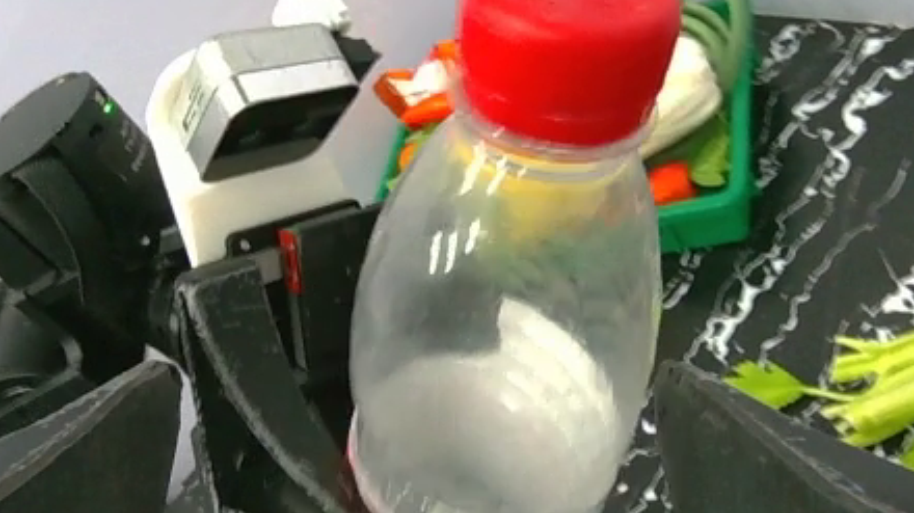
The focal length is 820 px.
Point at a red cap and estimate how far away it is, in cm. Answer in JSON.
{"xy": [568, 21], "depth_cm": 10.8}
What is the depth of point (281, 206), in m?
0.25
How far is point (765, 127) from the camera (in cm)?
68.1
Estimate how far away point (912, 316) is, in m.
0.52
